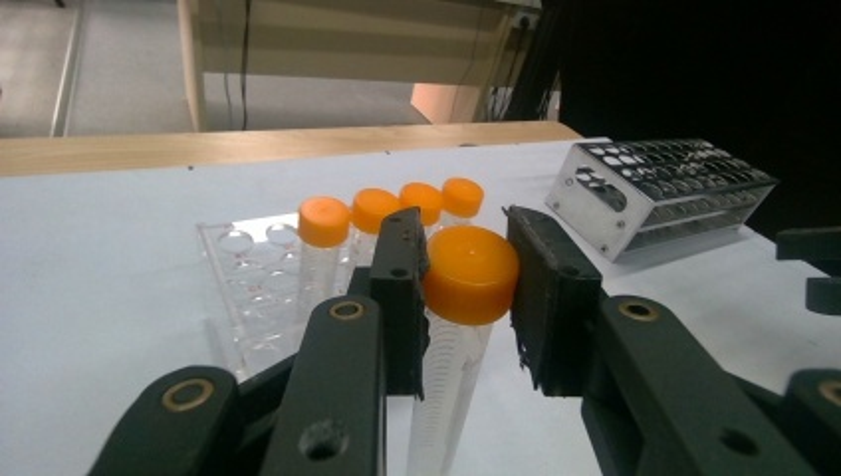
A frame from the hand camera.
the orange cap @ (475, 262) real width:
2 centimetres
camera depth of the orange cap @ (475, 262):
10 centimetres
